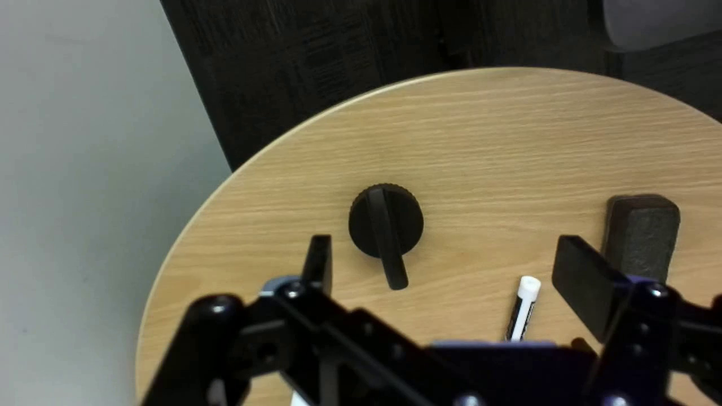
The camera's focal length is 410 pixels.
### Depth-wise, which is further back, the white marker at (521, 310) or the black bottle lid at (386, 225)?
The white marker

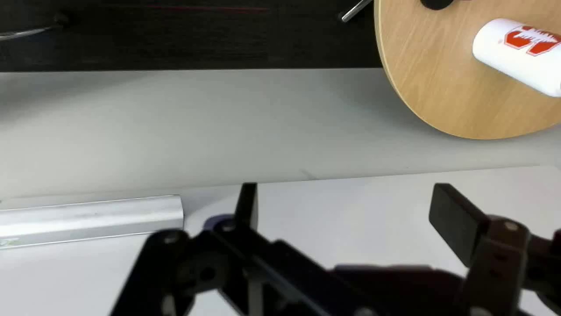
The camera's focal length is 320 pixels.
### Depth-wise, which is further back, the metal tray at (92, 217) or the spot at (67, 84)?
The spot at (67, 84)

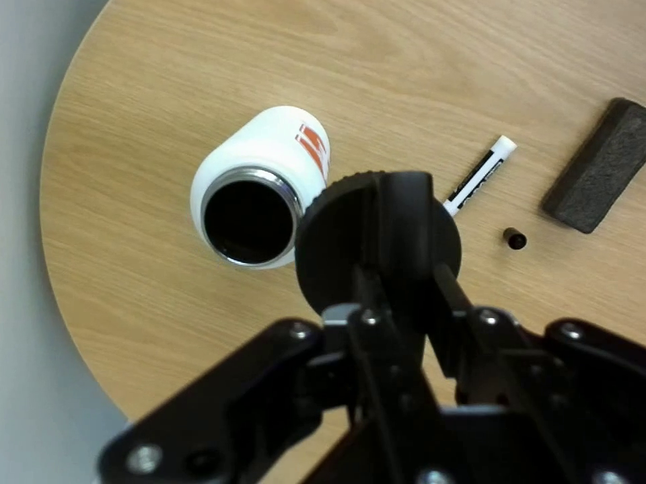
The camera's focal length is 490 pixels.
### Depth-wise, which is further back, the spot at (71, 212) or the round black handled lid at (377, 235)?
The spot at (71, 212)

